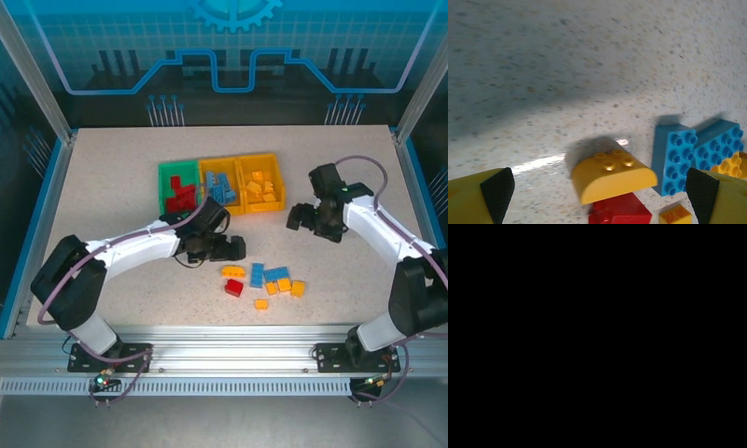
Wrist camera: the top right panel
Which way and how far, horizontally and vertically, to line the fingers up with the red brick at 620,214 in cm? Answer in JSON. Count right and up as positive.

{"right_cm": 1.6, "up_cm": -6.4}

How far is the fingertip position from the rounded yellow brick at 613,174 in cm? Answer in JSON.

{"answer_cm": 3.8}

How far must you still advance to be level with the red brick at 620,214 in cm? Answer in JSON.

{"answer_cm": 2.3}

